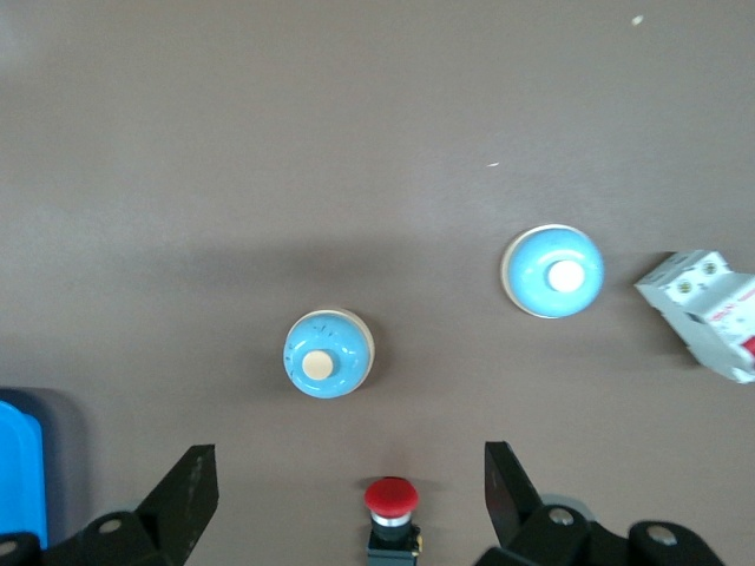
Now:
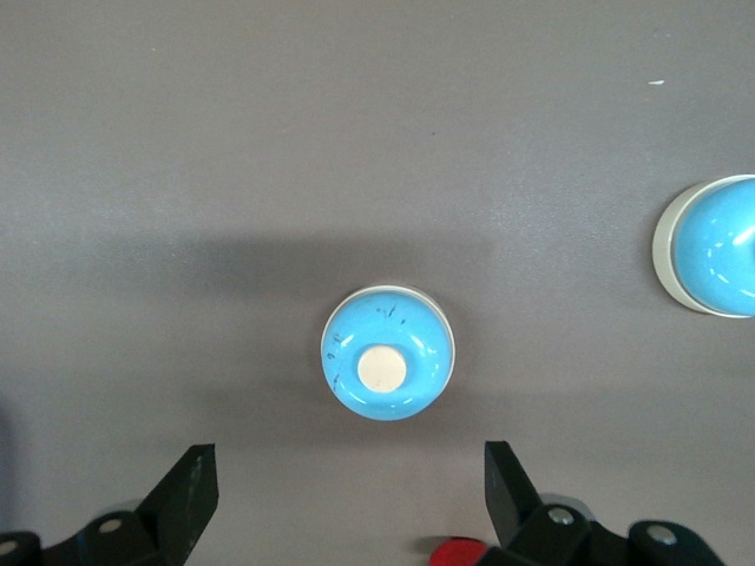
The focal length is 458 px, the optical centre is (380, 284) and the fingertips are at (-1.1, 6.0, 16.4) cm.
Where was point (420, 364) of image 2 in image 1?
[343, 361]
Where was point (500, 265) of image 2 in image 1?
[402, 288]
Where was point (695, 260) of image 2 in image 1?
[520, 280]
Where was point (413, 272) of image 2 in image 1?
[343, 298]
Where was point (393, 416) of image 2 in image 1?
[330, 395]
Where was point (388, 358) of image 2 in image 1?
[321, 358]
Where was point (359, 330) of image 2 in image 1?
[303, 341]
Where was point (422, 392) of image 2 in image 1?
[348, 378]
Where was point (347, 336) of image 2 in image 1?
[296, 345]
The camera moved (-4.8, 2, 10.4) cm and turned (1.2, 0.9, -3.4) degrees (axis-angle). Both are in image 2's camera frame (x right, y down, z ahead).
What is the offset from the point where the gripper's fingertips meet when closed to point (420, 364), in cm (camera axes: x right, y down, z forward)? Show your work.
In image 1: (343, 361)
Lens distortion: small
Corrected for the turn = (343, 361) rotated by (-1.2, -0.9, 3.4) degrees = (331, 368)
Shift in x = 331 - 420 = -89 px
Pixels from centre = 331 - 380 = -49 px
Depth = (focal length × move right - pixels from centre × move ahead) / shift = (458 × (-4.8) - (-49) × 10.4) / (-89) = (-2198.4 - (-509.6)) / (-89) = -1688.8 / (-89) = 19.0 cm
Right of the camera = (x - centre x) × depth / focal length = (420 - 380) × 19.0 / 458 = 1.7 cm
Down from the camera = (y - centre y) × depth / focal length = (364 - 284) × 19.0 / 458 = 3.3 cm
Offset = (right, down, depth) - fingertips = (1.7, 3.3, 19.0) - (-1.1, 6.0, 16.4) = (2.8, -2.7, 2.6) cm
If I closed now, would that point be between the fingertips? no
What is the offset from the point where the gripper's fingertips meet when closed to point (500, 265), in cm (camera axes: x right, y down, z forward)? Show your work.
In image 1: (402, 288)
Lens distortion: small
Corrected for the turn = (402, 288) rotated by (-1.2, -0.9, 3.4) degrees = (394, 299)
Shift in x = 394 - 500 = -106 px
Pixels from centre = 394 - 380 = 14 px
Depth = (focal length × move right - pixels from centre × move ahead) / shift = (458 × (-4.8) - 14 × 10.4) / (-106) = (-2198.4 - 145.6) / (-106) = -2344 / (-106) = 22.1 cm
Right of the camera = (x - centre x) × depth / focal length = (500 - 380) × 22.1 / 458 = 5.8 cm
Down from the camera = (y - centre y) × depth / focal length = (265 - 284) × 22.1 / 458 = -0.9 cm
Offset = (right, down, depth) - fingertips = (5.8, -0.9, 22.1) - (-1.1, 6.0, 16.4) = (6.9, -6.9, 5.7) cm
If I closed now, would that point be between the fingertips? no
